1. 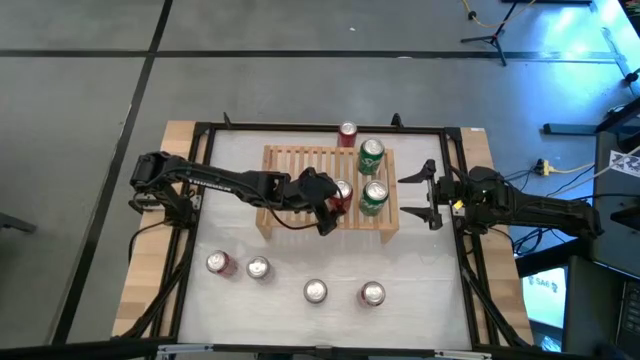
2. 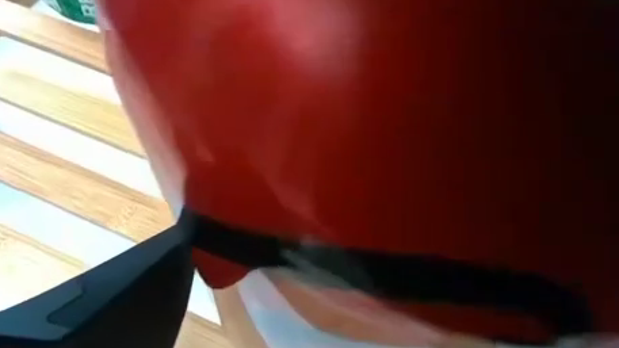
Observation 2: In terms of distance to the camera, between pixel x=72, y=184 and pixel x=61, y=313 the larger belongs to pixel x=72, y=184.
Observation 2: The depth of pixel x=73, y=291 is 6.8 cm.
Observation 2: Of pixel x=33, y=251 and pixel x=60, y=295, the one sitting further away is pixel x=33, y=251.
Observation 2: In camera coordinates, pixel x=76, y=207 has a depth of 12.9 cm.
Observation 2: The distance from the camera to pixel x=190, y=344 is 11.4 cm.
